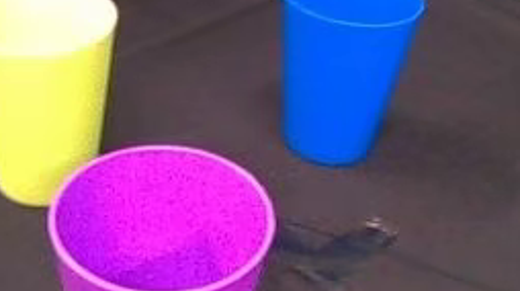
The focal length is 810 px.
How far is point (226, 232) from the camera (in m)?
0.26
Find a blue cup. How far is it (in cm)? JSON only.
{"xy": [349, 62], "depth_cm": 34.9}
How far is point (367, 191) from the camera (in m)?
0.38
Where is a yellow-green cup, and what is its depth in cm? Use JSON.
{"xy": [37, 93], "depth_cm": 30.5}
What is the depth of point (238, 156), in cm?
39.1
